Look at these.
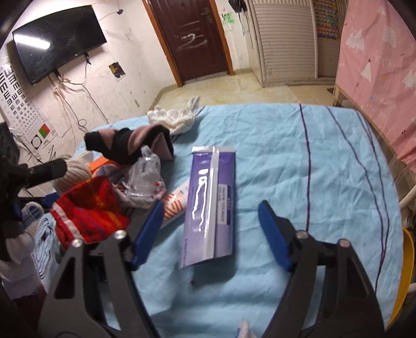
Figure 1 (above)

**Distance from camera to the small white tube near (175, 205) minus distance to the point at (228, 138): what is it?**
-4.8cm

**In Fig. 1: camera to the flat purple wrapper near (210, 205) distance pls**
11.6cm

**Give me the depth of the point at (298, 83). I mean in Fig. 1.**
158.9cm

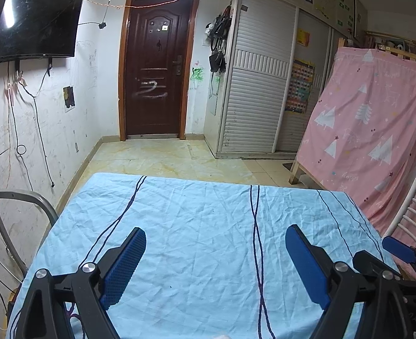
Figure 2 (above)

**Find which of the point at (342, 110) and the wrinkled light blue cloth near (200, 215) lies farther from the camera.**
the point at (342, 110)

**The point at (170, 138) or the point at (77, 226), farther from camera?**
the point at (170, 138)

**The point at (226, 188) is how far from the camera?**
34.8cm

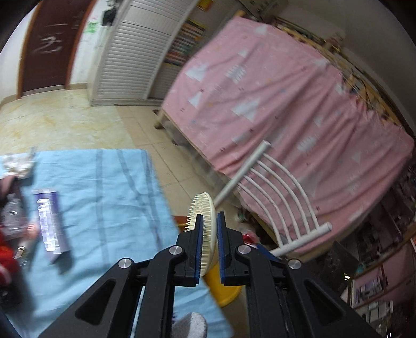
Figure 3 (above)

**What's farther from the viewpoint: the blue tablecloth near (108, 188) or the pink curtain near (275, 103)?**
the pink curtain

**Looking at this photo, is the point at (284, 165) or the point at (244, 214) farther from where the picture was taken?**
the point at (244, 214)

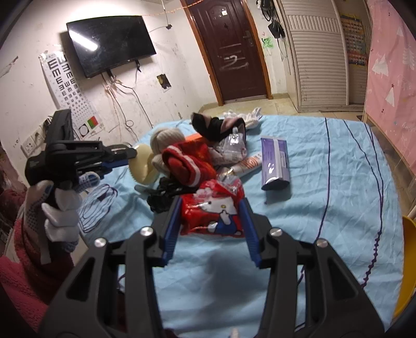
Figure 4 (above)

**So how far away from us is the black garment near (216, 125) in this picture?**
25.8cm

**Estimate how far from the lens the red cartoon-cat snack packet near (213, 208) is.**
11.0cm

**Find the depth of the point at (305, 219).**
14.0cm

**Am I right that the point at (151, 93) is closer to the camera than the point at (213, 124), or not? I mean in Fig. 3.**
no

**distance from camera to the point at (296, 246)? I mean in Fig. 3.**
43.0cm

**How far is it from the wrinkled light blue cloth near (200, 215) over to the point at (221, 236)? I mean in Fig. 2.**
5.0cm

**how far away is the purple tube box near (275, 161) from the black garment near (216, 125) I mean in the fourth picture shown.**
11.6cm

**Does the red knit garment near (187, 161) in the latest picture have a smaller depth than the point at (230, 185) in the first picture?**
no

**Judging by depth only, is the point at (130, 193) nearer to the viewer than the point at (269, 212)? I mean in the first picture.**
no

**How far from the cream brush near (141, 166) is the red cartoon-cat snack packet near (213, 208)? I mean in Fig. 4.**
17.0cm

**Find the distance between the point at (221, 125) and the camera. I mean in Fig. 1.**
19.7cm

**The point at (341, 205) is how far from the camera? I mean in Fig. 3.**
89.6cm

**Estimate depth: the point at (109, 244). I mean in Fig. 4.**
6.4cm

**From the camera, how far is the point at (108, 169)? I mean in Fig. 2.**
175.7cm

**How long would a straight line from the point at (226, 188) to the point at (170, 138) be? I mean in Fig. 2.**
236.8cm

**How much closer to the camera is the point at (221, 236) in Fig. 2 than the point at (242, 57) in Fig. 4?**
176.4cm

